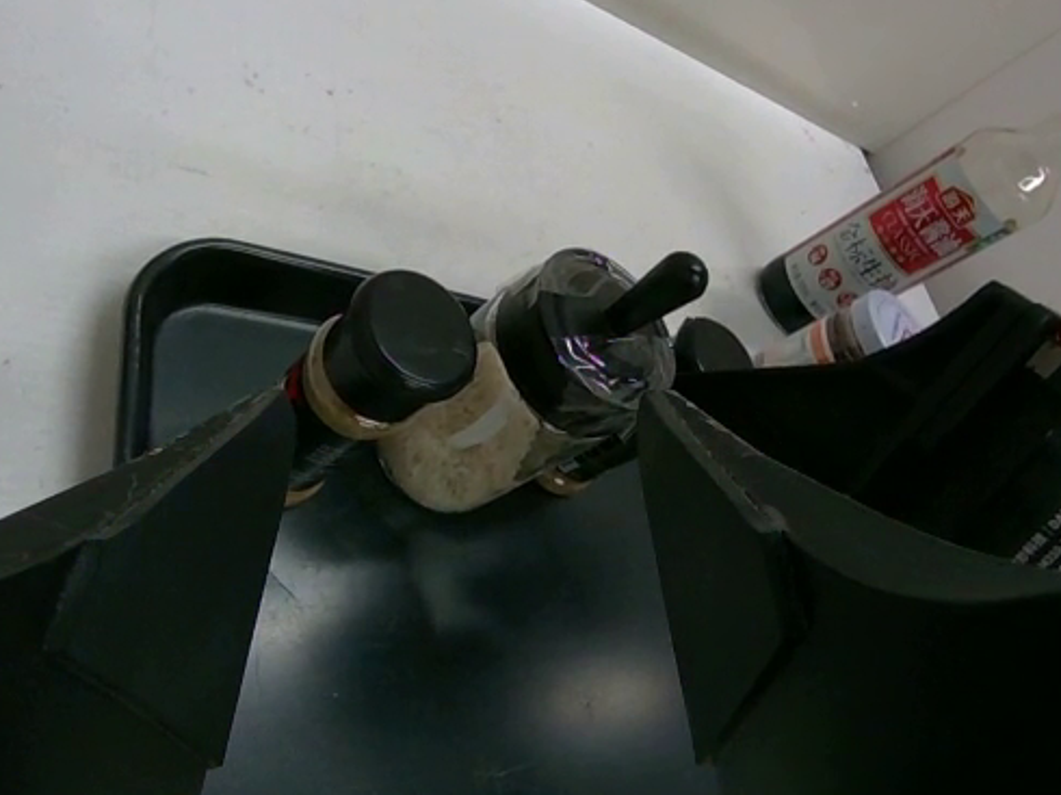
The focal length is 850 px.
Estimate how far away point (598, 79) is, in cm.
60.4
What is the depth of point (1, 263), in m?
0.283
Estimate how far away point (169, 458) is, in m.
0.109
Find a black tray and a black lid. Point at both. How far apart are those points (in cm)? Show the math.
Black tray: at (453, 670), depth ~ 31.1 cm
Black lid: at (401, 347), depth ~ 23.1 cm
Difference across the image ~ 12.3 cm
Depth difference = 31.1 - 23.1 = 8.0 cm
Distance = sqrt(difference across the image**2 + depth difference**2) = sqrt(12.3**2 + 8.0**2) = 14.7 cm
